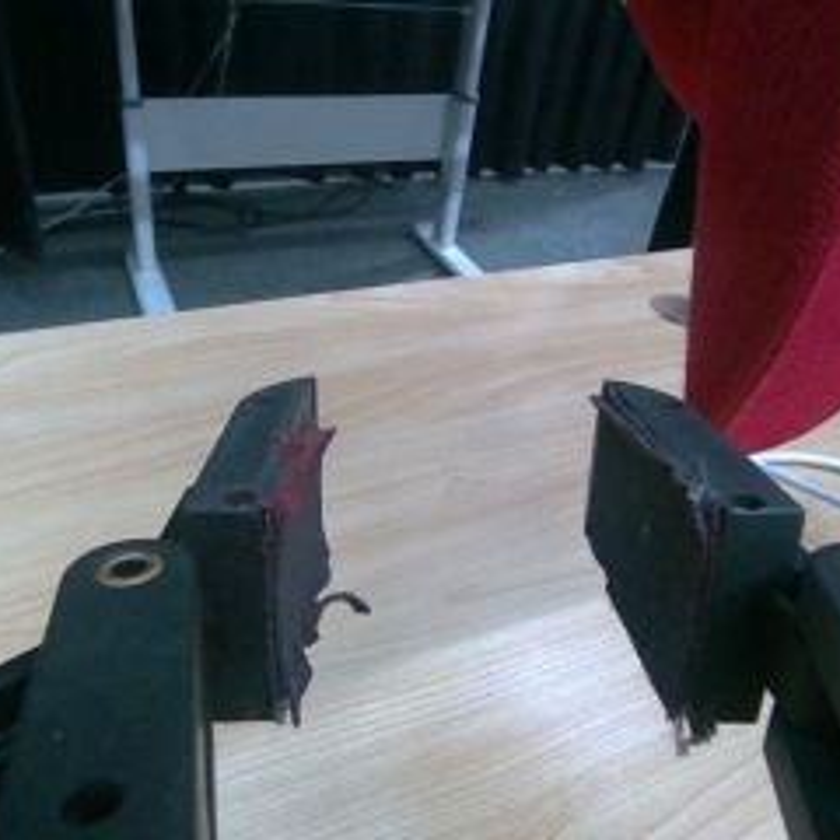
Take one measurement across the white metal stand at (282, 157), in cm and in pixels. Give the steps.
Physical size: about 74.5 cm
Edges: (127, 157), (467, 157)
Size in pixels = 467 - 127 = 340 px
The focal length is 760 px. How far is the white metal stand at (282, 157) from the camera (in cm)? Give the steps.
Distance = focal length * physical size / size in pixels = 760 * 74.5 / 340 = 166.5 cm
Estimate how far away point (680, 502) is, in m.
0.078
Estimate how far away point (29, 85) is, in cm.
175.9
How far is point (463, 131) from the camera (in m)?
1.711
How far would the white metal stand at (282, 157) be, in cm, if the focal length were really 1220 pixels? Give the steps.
Distance = focal length * physical size / size in pixels = 1220 * 74.5 / 340 = 267.3 cm
